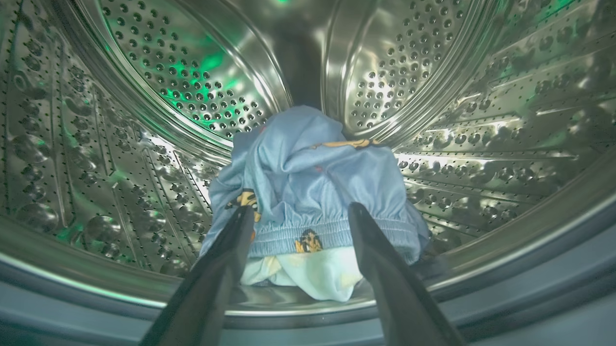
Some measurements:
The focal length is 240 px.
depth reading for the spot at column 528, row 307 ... 10 centimetres
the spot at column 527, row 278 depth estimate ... 11 centimetres
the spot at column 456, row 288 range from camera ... 13 centimetres
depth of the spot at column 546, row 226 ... 12 centimetres
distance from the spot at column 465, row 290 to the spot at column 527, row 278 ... 3 centimetres
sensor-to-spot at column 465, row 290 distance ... 13 centimetres
